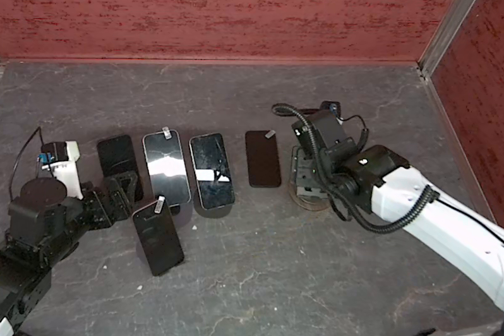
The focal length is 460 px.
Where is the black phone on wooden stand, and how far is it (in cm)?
(117, 158), 91.6 cm
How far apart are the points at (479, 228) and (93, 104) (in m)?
0.869
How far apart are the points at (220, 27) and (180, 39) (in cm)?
11.1
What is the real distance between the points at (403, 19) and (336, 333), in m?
0.765
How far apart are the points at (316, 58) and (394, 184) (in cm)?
74.9
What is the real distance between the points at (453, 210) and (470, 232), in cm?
3.1
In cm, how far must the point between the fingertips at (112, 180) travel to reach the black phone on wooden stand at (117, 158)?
14.3
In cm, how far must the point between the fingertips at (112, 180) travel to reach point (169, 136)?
17.2
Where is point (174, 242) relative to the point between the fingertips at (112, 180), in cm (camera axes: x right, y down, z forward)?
10.2, 12.7, 7.6
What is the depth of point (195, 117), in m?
1.124
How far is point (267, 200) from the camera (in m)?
0.979
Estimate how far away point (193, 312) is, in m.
0.834
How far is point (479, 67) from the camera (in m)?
1.066
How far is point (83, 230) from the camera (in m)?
0.661
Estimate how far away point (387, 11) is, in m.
1.138
